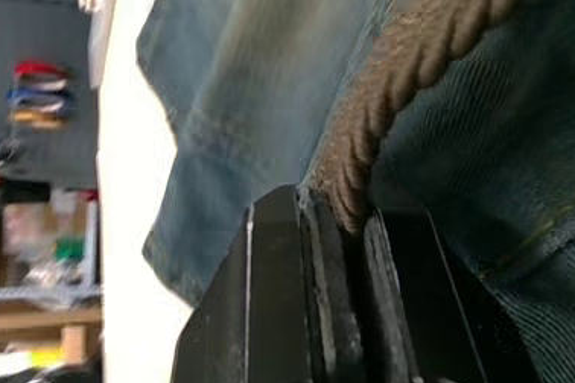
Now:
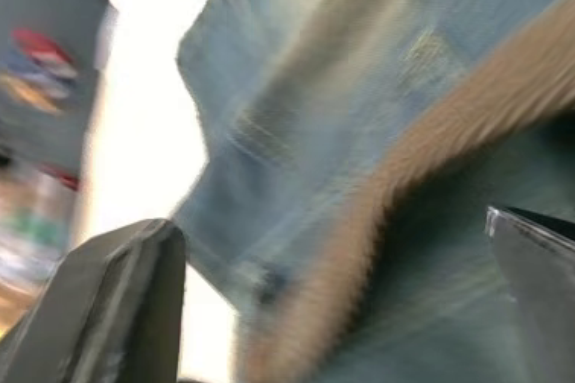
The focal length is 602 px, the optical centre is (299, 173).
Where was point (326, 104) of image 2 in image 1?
[289, 83]
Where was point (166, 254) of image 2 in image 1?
on the gripper
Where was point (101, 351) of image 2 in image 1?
on the gripper
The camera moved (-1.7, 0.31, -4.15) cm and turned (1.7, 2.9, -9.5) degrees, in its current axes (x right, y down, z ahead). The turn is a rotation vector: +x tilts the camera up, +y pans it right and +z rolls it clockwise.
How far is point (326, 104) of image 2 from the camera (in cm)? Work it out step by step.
Same point in image 1: (289, 83)
Lens distortion: small
Corrected for the turn = (289, 83) rotated by (-1.7, -2.9, 9.5) degrees = (272, 98)
Shift in x = 272 - 326 = -54 px
Pixels from centre = 272 - 299 = -27 px
Depth = (focal length * move right - pixels from centre * move ahead) / shift = (602 * (-1.7) - (-27) * (-4.15)) / (-54) = (-1023.4 - 112.05) / (-54) = -1135.45 / (-54) = 21.0 cm
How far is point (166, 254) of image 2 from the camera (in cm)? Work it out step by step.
Same point in image 1: it moves with the camera, so can't triangulate
Depth: about 8.2 cm
